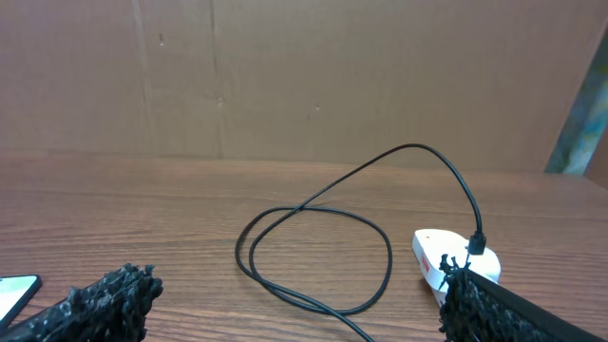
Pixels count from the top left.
**Question:** What distance along the pointing axis separates the jaws from the phone (cm)? Roughly is fine. Answer in a sentence.
**Answer:** In the pointing direction, the distance still to close between the jaws and the phone is 16 cm.

**Question:** How much should the claw move across and up or down to aim at the phone (cm)? Roughly is fine. Answer in a sentence.
**Answer:** The sideways and vertical offset from the gripper's axis to the phone is 29 cm left and 17 cm down.

